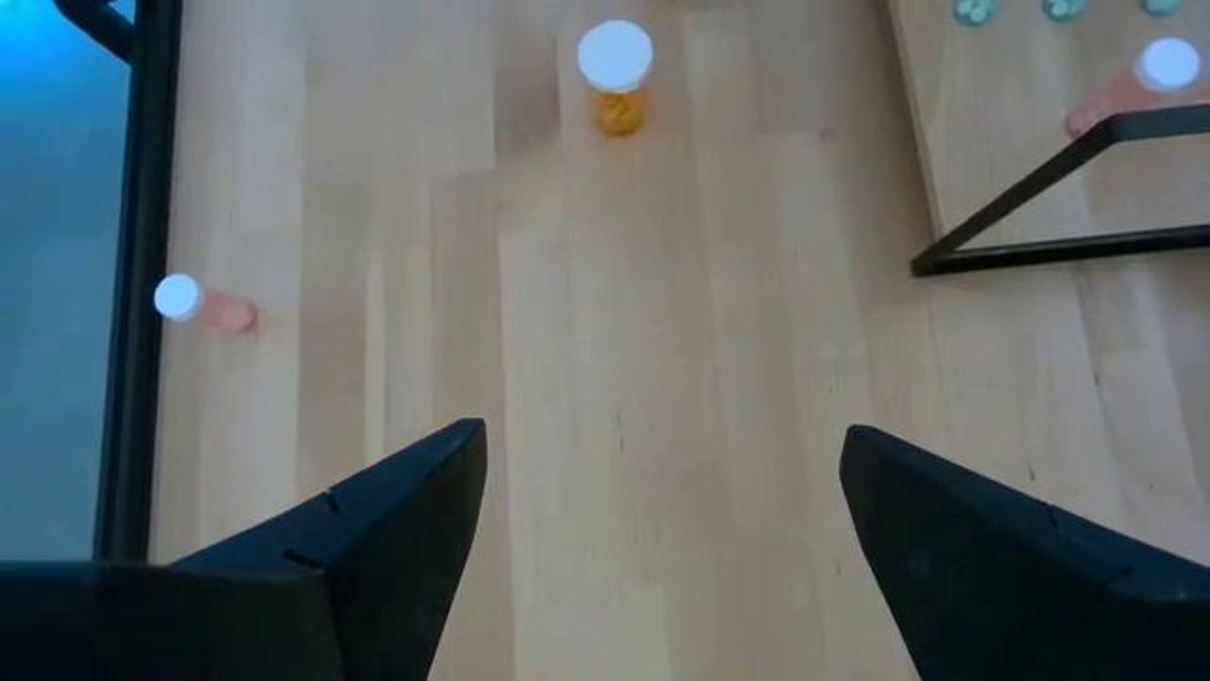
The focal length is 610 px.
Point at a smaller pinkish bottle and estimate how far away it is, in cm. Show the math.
Position in the image: (186, 301)
Edges: (156, 289), (254, 322)
Size in the image = sqrt((254 - 156)^2 + (322 - 289)^2) = 103 px
Physical size ≈ 6.3 cm
Distance from the camera = focal length * physical size / size in the image = 610 * 6.3 / 103 = 37.3 cm
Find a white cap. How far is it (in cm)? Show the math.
Position in the image: (615, 53)
Edges: (577, 55), (653, 55)
Size in the image = 653 - 577 = 76 px
Physical size ≈ 4.6 cm
Distance from the camera = focal length * physical size / size in the image = 610 * 4.6 / 76 = 36.9 cm
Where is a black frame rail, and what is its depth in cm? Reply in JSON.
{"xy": [1178, 122], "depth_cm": 22.6}
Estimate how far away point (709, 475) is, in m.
0.387
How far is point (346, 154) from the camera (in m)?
0.441
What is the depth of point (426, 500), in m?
0.079
